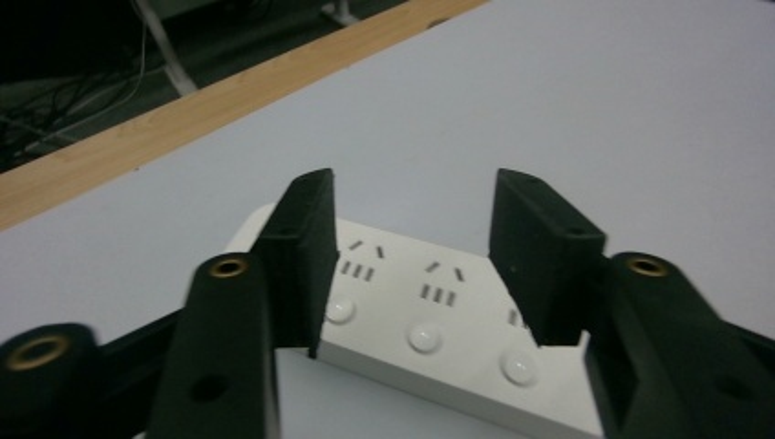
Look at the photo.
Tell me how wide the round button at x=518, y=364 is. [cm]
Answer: 1.5 cm
